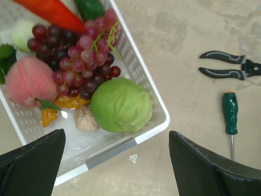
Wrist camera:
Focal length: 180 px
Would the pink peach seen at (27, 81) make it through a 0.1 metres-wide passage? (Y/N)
Y
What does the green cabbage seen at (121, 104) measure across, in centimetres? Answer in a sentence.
Measured across, the green cabbage seen at (121, 104) comes to 9.2 centimetres.
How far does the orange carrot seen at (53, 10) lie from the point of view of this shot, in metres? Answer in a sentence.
Measured from the camera, the orange carrot seen at (53, 10) is 0.257 metres away.
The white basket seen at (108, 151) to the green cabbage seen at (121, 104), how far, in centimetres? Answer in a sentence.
The white basket seen at (108, 151) and the green cabbage seen at (121, 104) sit about 7.3 centimetres from each other.
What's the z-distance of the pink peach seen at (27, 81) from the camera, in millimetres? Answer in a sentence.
In camera coordinates, the pink peach seen at (27, 81) has a depth of 250 millimetres.
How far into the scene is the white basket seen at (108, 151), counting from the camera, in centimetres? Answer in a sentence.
Measured from the camera, the white basket seen at (108, 151) is 27.2 centimetres away.
